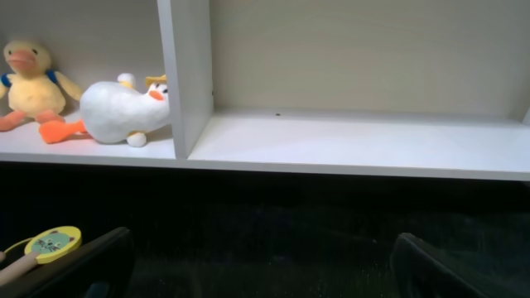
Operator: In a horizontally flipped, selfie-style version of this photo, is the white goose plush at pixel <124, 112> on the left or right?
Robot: Right.
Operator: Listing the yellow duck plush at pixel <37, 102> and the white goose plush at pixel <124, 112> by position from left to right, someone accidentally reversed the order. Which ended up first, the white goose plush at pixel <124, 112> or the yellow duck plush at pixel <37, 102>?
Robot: The white goose plush.
